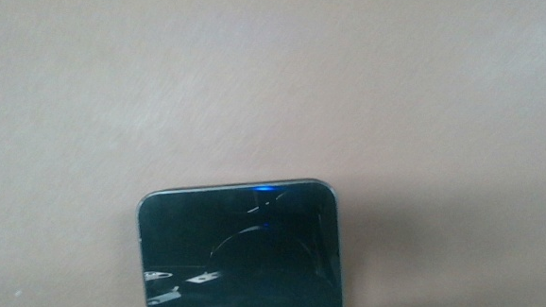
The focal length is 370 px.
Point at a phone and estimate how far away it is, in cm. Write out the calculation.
Pixel: (241, 259)
Edge pixels: (147, 300), (341, 286)
Size in the image = √((341 − 147)² + (300 − 286)²) = 195 px
Real size ≈ 7.2 cm
Depth = focal length × real size / size in the image = 370 × 7.2 / 195 = 13.7 cm
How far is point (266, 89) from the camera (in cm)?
15.5
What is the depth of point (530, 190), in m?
0.157
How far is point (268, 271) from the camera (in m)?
0.135
